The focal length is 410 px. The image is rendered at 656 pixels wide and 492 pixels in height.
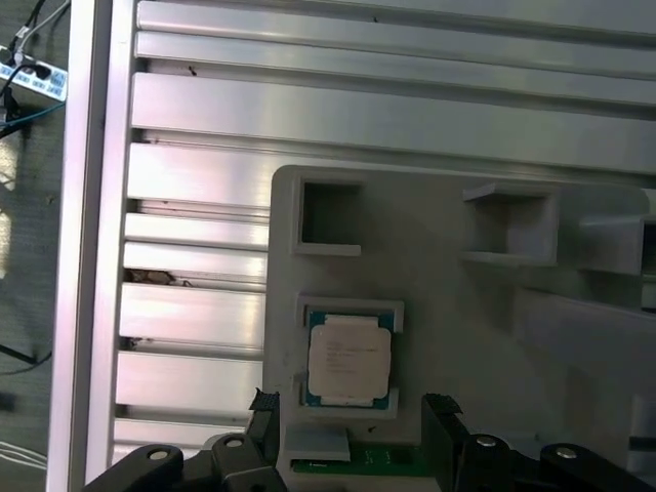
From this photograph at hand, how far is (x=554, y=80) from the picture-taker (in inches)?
9.19

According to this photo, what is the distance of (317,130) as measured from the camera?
0.23 metres

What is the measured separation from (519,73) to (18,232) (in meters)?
1.22

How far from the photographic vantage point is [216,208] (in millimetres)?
232

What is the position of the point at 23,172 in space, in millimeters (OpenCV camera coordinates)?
(-782, -205, 1035)

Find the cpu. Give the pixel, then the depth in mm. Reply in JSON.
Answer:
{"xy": [349, 357], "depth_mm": 215}

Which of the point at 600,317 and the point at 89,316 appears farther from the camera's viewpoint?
the point at 89,316

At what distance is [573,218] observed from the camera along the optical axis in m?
0.23

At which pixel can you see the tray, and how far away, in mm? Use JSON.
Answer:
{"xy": [461, 328], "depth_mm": 232}

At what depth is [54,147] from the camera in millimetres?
1033

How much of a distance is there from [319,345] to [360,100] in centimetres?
13.8

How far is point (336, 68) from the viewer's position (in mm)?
230

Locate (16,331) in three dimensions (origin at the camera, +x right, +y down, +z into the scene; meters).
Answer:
(-0.815, 0.210, 1.057)

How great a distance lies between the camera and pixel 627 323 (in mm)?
148

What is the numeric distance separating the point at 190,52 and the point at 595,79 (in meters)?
0.23

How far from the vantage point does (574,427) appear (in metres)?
0.24

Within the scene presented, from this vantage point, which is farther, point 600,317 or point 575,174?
point 575,174

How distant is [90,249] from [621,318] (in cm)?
26.1

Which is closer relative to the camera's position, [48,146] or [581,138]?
[581,138]
